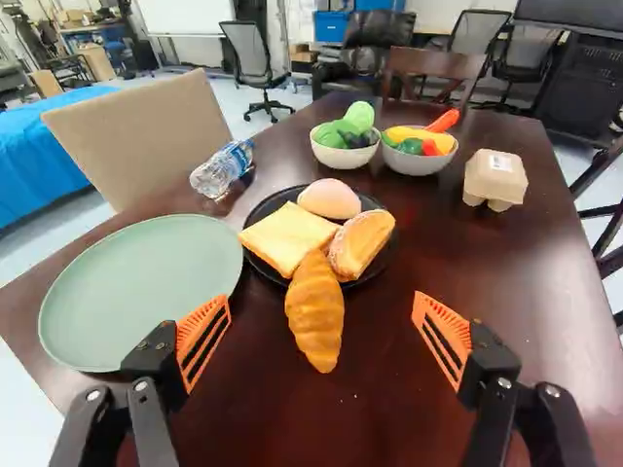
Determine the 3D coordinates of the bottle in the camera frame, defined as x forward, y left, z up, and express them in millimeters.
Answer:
(469, 198, 145)
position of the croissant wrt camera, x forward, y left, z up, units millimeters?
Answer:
(244, 3, -84)
